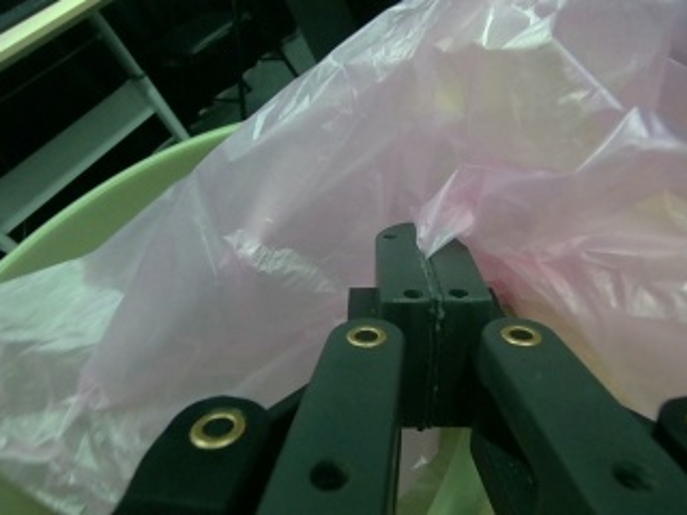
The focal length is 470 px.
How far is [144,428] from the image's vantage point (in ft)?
0.509

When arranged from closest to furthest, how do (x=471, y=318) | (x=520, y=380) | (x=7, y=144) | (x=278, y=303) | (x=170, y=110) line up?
1. (x=520, y=380)
2. (x=471, y=318)
3. (x=278, y=303)
4. (x=7, y=144)
5. (x=170, y=110)

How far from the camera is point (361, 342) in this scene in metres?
0.074

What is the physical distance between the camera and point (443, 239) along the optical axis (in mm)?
108

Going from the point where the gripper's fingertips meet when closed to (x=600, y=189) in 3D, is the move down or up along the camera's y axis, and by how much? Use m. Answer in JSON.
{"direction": "up", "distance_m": 0.023}

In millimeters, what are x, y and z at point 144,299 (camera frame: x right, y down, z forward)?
(-66, 14, 161)

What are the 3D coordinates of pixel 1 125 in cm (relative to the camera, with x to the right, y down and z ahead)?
(-118.7, -46.0, 170.3)

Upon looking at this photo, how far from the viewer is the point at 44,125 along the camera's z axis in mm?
1795

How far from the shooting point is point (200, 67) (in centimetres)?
214.7

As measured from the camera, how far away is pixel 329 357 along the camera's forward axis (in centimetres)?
7.0

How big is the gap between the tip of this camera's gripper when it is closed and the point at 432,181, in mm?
34

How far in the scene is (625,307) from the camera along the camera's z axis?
95 mm

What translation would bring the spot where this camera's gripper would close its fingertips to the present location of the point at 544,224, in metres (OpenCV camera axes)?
(0.029, -0.015, -0.006)

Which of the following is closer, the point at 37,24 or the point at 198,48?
the point at 37,24

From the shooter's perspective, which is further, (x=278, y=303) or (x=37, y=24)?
(x=37, y=24)

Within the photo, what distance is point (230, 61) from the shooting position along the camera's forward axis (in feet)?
7.332

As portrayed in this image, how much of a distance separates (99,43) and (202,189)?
2042 mm

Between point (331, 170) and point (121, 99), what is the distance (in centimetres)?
203.7

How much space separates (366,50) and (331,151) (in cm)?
3.6

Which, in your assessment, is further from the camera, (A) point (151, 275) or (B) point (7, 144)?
(B) point (7, 144)

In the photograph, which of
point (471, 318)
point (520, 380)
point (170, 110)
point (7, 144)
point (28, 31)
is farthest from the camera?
point (170, 110)

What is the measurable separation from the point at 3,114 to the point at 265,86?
1029mm

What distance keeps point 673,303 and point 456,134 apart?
67 millimetres

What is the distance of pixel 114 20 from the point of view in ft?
6.043

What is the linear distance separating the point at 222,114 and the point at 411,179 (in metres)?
2.288

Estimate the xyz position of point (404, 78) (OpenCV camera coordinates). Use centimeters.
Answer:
(1.8, -5.2, 13.5)

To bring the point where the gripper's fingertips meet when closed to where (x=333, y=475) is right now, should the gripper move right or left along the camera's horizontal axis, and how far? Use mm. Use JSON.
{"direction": "left", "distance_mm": 19}
